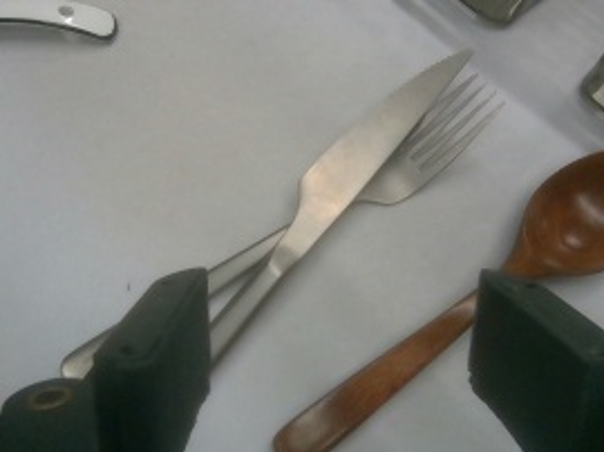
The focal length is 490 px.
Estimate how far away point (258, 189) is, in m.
0.20
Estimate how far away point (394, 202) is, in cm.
19.7
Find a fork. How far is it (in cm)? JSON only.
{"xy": [430, 148], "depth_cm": 20.4}
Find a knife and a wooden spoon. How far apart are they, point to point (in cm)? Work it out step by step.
Knife: pixel (345, 168), depth ≈ 19.1 cm
Wooden spoon: pixel (596, 211), depth ≈ 18.2 cm
Gap across the image ≈ 9.6 cm
Depth gap = 19.1 - 18.2 = 0.9 cm
Total distance = √(gap across the image² + depth gap²) = √(9.6² + 0.9²) = 9.6 cm
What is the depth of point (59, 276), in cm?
18.5
